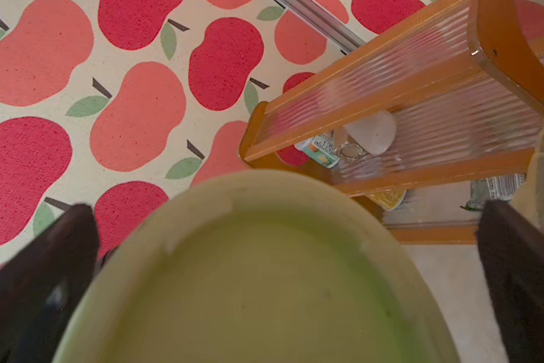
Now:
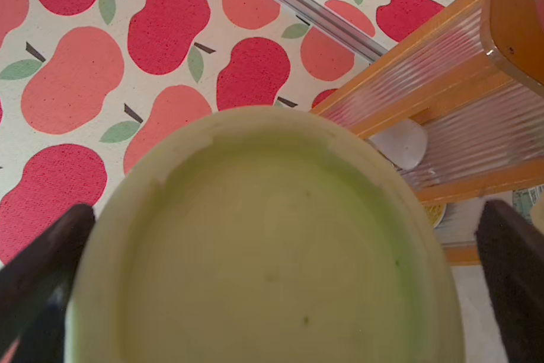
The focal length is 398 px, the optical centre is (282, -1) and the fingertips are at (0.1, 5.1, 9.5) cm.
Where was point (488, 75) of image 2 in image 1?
[469, 74]
